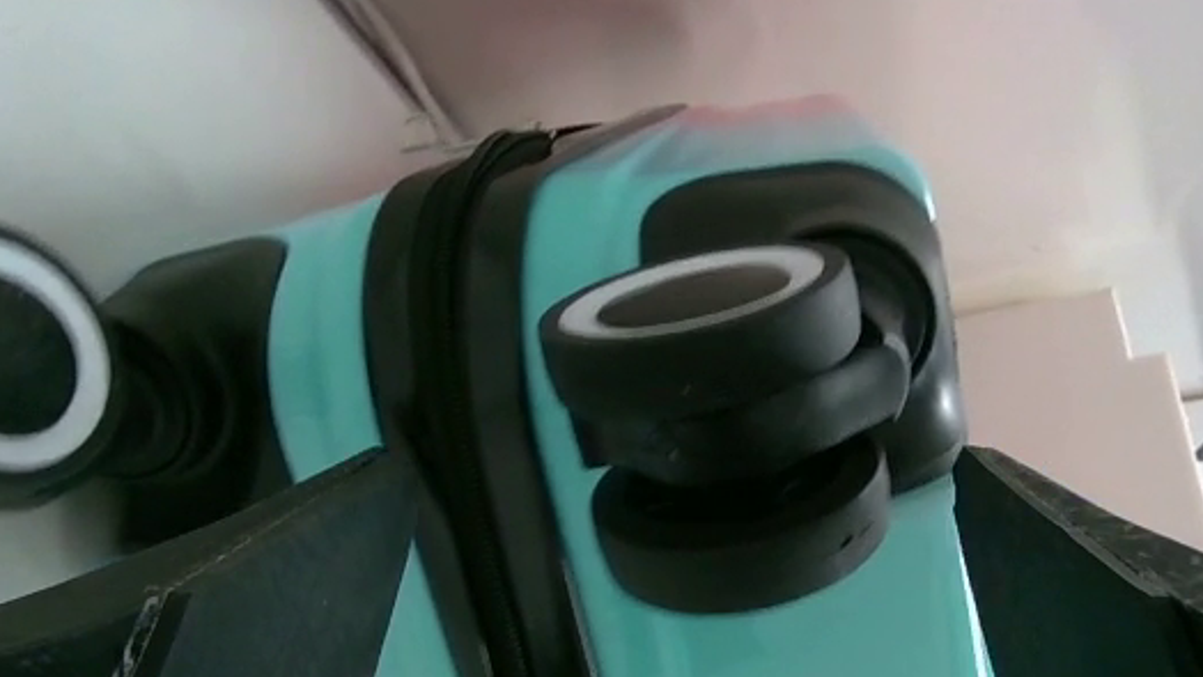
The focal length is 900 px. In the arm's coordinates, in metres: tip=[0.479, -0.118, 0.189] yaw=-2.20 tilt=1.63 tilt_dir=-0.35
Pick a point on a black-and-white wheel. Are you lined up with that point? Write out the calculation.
Black-and-white wheel: pixel (47, 372)
Going straight down, the gripper lands at: (682, 461)
Error right in the image ≈ -0.021 m
Error up in the image ≈ 0.037 m
Image right, in the arm's axes = (cos(yaw), sin(yaw)) = (cos(-2.20), sin(-2.20)) = (-0.589, -0.808)
Image up, in the arm's axes = (-sin(yaw), cos(yaw)) = (0.808, -0.589)
Move = error right · image right + error up · image up = -0.021 · (-0.589, -0.808) + 0.037 · (0.808, -0.589) = (0.042, -0.005) m
Goal = tip + move = (0.479, -0.118) + (0.042, -0.005) = (0.521, -0.123) m
Distance to move = √(0.042² + (-0.005)²) = 0.042 m
Lined up (within 0.02 m)? 0.042 ≥ 0.02, so no
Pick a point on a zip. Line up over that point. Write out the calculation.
Zip: pixel (448, 207)
Going straight down, the gripper lands at: (682, 461)
Error right in the image ≈ -0.018 m
Error up in the image ≈ 0.089 m
Image right, in the arm's axes = (cos(yaw), sin(yaw)) = (cos(-2.20), sin(-2.20)) = (-0.589, -0.808)
Image up, in the arm's axes = (-sin(yaw), cos(yaw)) = (0.808, -0.589)
Move = error right · image right + error up · image up = -0.018 · (-0.589, -0.808) + 0.089 · (0.808, -0.589) = (0.083, -0.038) m
Goal = tip + move = (0.479, -0.118) + (0.083, -0.038) = (0.562, -0.156) m
Distance to move = √(0.083² + (-0.038)²) = 0.091 m
Lined up before moving (within 0.02 m)? 0.091 ≥ 0.02, so no
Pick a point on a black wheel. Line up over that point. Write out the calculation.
Black wheel: pixel (754, 545)
Going straight down, the gripper lands at: (682, 461)
Error right in the image ≈ 0.011 m
Error up in the image ≈ -0.010 m
Image right, in the arm's axes = (cos(yaw), sin(yaw)) = (cos(-2.20), sin(-2.20)) = (-0.589, -0.808)
Image up, in the arm's axes = (-sin(yaw), cos(yaw)) = (0.808, -0.589)
Move = error right · image right + error up · image up = 0.011 · (-0.589, -0.808) + (-0.010) · (0.808, -0.589) = (-0.015, -0.003) m
Goal = tip + move = (0.479, -0.118) + (-0.015, -0.003) = (0.464, -0.121) m
Distance to move = √((-0.015)² + (-0.003)²) = 0.015 m
Lined up before moving (within 0.02 m)? 0.015 < 0.02, so yes
